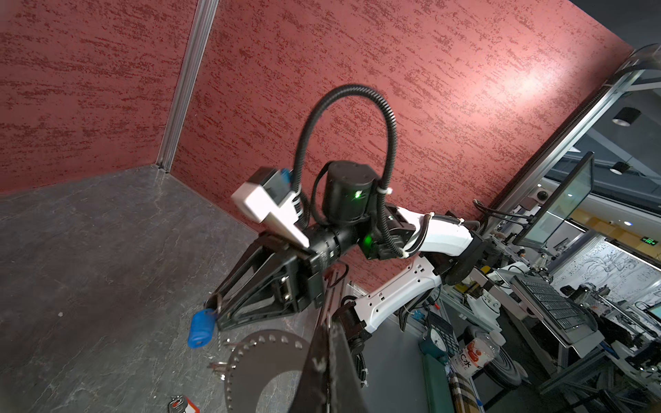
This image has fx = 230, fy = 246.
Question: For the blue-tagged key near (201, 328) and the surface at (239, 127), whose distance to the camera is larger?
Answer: Farther: the surface at (239, 127)

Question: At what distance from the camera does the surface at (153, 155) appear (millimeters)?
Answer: It's roughly 801 mm from the lens.

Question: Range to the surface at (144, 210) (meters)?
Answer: 0.628 m or so.

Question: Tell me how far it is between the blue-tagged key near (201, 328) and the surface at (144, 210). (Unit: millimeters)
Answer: They're about 579 mm apart.

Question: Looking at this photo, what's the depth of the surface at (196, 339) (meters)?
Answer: The depth is 0.203 m.

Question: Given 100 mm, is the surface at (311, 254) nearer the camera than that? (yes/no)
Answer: no

